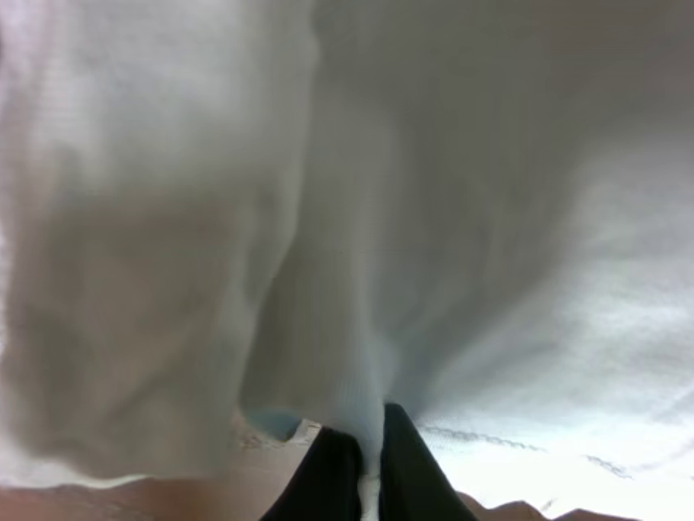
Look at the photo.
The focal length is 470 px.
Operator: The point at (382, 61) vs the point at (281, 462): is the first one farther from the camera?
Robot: No
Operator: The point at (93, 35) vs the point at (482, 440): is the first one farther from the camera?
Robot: No
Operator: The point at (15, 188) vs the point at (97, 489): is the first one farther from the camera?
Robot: No
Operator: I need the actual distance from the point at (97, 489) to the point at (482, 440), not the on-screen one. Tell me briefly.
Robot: That's roughly 10.0cm.
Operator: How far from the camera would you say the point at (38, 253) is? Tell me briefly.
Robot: It's roughly 9.1cm from the lens.
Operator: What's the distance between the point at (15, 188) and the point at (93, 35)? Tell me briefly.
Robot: approx 3.2cm
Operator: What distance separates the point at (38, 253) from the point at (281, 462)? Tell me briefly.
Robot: Around 7.4cm, point to point.
